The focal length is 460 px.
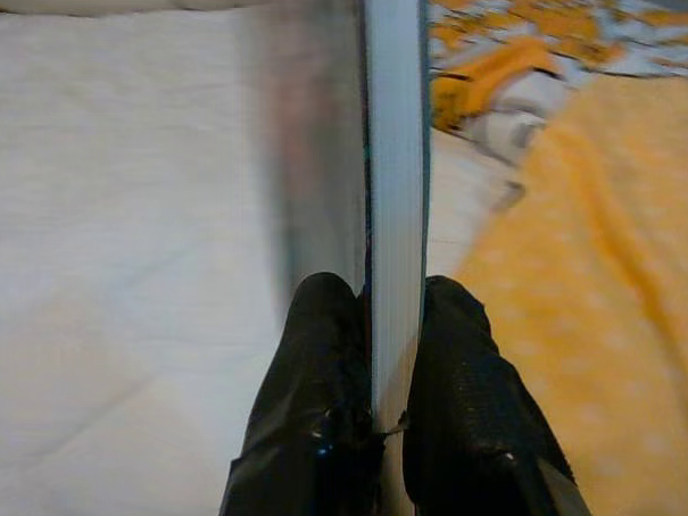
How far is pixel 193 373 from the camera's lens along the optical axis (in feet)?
0.952

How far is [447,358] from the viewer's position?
65mm

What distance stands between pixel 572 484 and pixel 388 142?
51 mm

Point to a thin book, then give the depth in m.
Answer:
[392, 160], 0.067 m

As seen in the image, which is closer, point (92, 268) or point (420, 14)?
point (420, 14)

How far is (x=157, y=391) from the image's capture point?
28.2 centimetres

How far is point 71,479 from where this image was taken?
25.4cm

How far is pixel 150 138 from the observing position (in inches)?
20.90

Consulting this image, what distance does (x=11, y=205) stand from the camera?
0.429m

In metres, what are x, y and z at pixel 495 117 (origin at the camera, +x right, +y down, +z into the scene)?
(0.153, -0.142, 0.465)

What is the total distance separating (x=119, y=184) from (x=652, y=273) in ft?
1.495

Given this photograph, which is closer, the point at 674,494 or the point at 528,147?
the point at 674,494

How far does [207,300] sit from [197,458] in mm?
113

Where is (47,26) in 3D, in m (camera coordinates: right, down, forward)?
(-0.571, -0.446, 0.886)

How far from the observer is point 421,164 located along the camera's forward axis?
0.224 feet

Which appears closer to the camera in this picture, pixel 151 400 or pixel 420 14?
pixel 420 14

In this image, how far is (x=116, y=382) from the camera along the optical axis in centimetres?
28.6

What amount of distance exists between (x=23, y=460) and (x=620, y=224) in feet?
1.338
